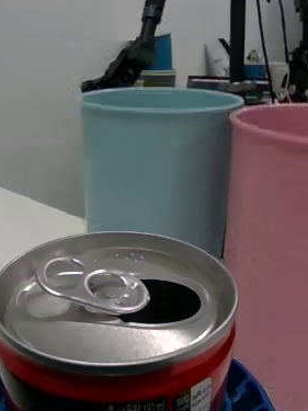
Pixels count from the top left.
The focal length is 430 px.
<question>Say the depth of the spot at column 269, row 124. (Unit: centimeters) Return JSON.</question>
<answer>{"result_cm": 39.4}</answer>
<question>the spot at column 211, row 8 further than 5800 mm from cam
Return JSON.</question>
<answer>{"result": false}</answer>
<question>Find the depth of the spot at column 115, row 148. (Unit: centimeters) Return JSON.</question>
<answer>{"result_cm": 38.2}</answer>
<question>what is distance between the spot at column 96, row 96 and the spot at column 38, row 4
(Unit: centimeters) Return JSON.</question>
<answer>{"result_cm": 135.8}</answer>
